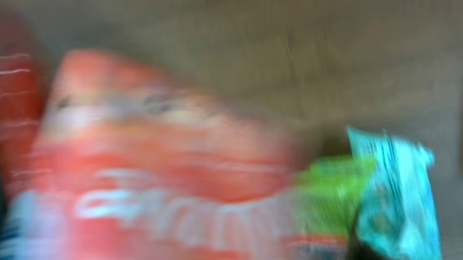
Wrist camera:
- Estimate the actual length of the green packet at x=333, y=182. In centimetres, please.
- 7.7 cm
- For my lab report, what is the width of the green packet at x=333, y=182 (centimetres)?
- 5.2 cm
